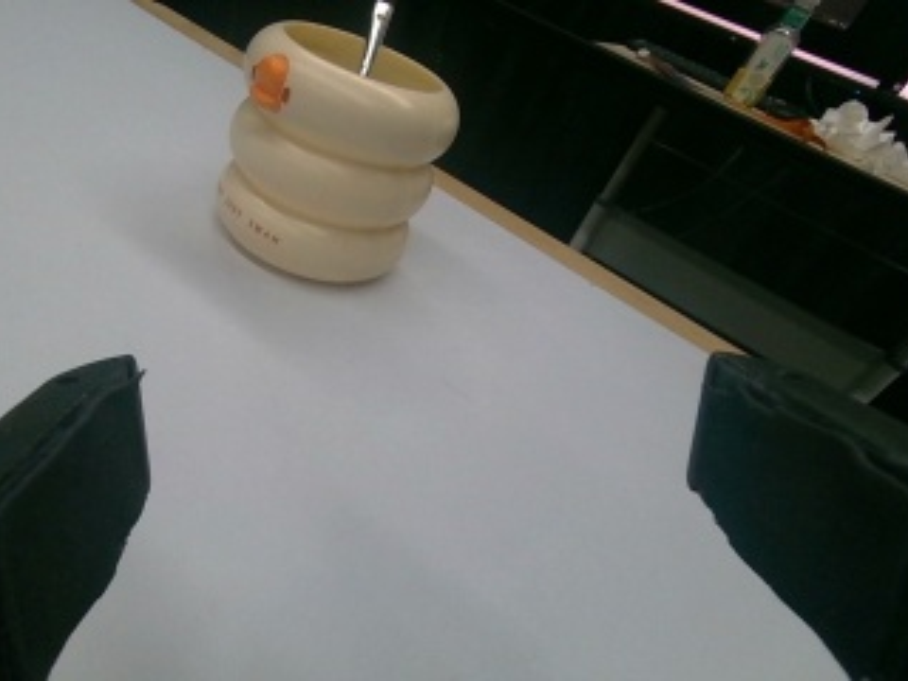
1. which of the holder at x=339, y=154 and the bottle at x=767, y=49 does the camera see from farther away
The bottle
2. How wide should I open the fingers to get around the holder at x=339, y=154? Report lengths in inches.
3.7 inches
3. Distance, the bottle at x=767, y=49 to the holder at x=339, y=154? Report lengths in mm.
1237 millimetres
